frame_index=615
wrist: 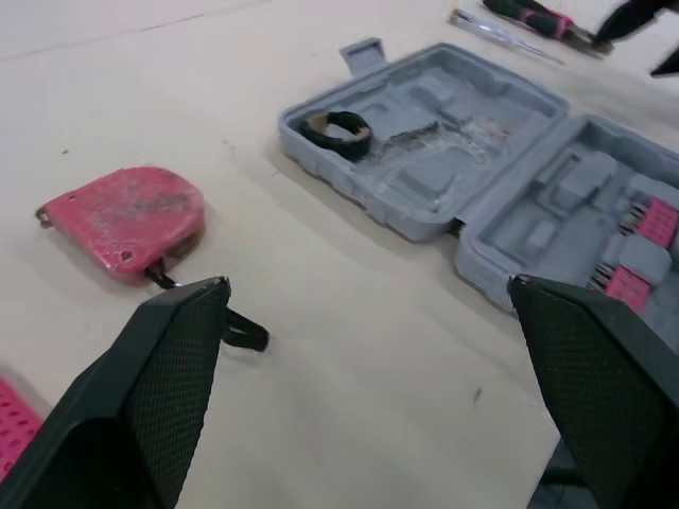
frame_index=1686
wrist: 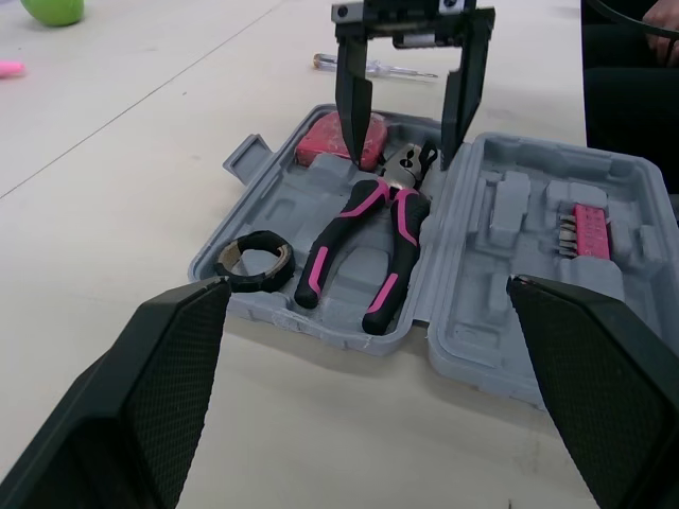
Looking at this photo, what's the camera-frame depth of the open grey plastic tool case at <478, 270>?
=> 22.8 centimetres
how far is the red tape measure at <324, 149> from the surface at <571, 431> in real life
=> 25.2 centimetres
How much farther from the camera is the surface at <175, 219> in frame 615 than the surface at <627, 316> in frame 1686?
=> 11.8 centimetres
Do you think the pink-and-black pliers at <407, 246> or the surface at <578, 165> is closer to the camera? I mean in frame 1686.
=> the pink-and-black pliers at <407, 246>
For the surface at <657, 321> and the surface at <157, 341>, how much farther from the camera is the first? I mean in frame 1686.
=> 14.1 centimetres
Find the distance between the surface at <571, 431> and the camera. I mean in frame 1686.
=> 7.7 centimetres
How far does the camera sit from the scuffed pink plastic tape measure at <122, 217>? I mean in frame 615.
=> 18.3 centimetres
